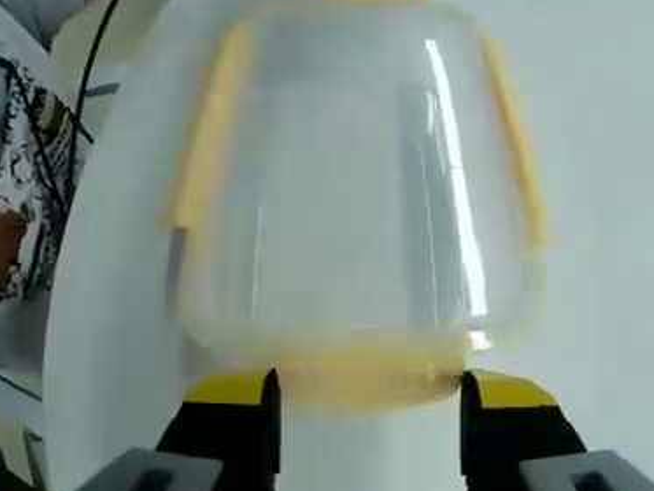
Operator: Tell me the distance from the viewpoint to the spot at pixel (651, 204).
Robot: Close to 214 millimeters.
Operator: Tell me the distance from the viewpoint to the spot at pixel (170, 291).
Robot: Close to 207 millimeters.
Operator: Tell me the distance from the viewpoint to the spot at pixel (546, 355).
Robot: Close to 183 millimeters.
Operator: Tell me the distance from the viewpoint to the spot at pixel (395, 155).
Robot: Close to 234 millimeters.
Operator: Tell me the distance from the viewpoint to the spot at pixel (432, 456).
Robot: Close to 168 millimeters.
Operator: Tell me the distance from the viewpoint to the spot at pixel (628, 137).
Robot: Close to 237 millimeters.
